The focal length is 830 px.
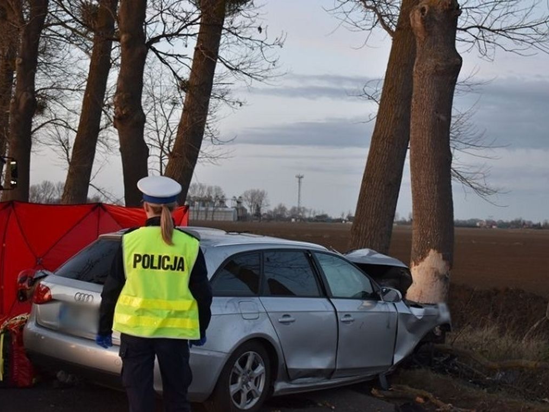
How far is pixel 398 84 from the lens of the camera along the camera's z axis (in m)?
13.8

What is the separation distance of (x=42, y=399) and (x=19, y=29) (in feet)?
46.4

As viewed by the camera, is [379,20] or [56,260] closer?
[56,260]

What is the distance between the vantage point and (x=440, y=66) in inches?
403

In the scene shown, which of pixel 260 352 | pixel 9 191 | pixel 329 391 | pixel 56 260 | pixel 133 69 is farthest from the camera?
pixel 9 191

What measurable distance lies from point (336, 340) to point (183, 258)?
2.76 meters

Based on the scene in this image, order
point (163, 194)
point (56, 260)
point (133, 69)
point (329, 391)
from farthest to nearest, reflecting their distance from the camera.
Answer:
point (133, 69) → point (56, 260) → point (329, 391) → point (163, 194)

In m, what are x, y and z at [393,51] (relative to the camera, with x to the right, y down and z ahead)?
(1.98, -2.57, 13.87)

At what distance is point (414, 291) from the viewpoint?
34.1ft

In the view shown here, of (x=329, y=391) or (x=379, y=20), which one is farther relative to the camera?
(x=379, y=20)

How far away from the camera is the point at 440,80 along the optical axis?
1031 centimetres

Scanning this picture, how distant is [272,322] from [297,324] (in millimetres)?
323

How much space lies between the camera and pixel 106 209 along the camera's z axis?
10.9 metres

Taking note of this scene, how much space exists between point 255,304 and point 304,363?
0.79m

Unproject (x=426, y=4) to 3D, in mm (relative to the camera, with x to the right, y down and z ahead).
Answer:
(1859, -2469, 10208)

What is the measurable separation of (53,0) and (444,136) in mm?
9837

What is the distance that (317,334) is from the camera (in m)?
7.28

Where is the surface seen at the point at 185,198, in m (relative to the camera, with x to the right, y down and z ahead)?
(-1.73, -0.15, 16.36)

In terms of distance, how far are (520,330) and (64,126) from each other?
16.7 meters

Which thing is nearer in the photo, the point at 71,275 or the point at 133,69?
the point at 71,275

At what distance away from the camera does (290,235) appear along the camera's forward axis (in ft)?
254

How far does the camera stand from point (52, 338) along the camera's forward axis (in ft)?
21.8

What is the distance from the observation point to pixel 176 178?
52.0 ft
